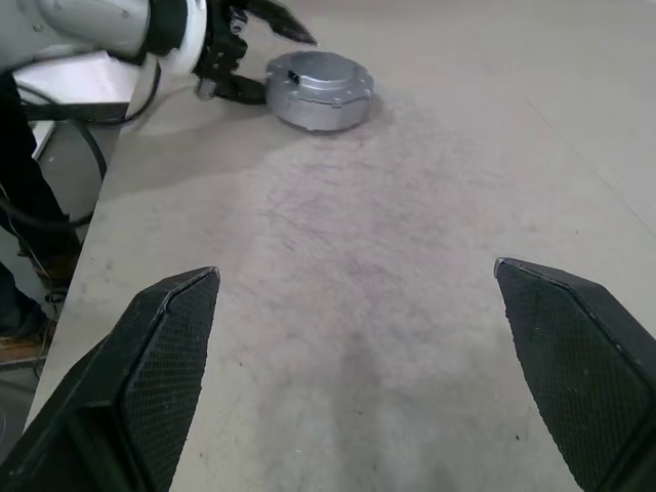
**Question:** What's the minimum gripper opening that fits around the lid? Use centimetres.
**Answer:** ~8.8 cm

**Question:** What is the distance between the camera and the lid? Use centimetres.
**Answer:** ~32.1 cm

